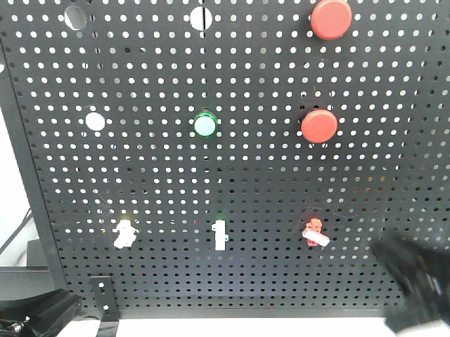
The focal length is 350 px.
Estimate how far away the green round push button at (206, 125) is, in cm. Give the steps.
Edge pixels: (193, 125), (218, 125)
True size ≈ 3.0 cm
Apparent size = 218 - 193 = 25 px
Distance from the camera = focal length × true size / apparent size = 350 × 3.0 / 25 = 42.0 cm
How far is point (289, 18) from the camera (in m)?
0.352
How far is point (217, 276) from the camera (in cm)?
50.6
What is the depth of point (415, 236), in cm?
47.9
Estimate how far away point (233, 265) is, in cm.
49.8
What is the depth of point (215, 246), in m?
0.477
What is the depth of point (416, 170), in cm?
43.3
